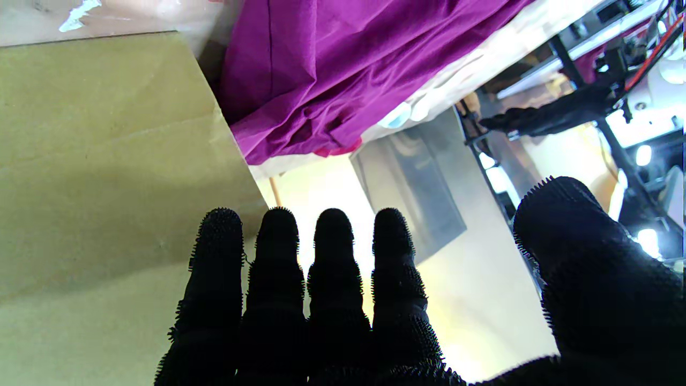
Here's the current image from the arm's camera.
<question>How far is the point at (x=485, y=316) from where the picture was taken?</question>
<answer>0.944 meters.</answer>
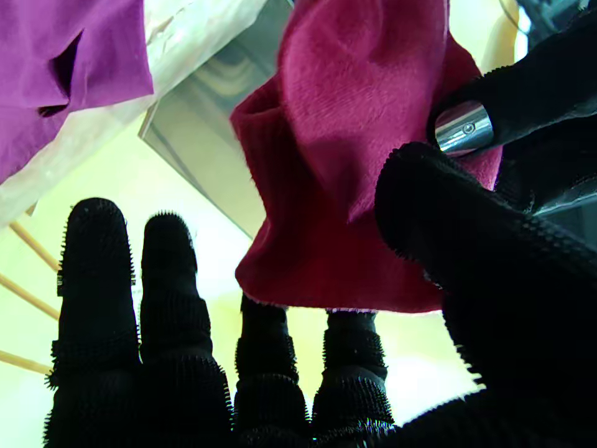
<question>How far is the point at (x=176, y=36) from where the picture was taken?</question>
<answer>0.429 meters.</answer>
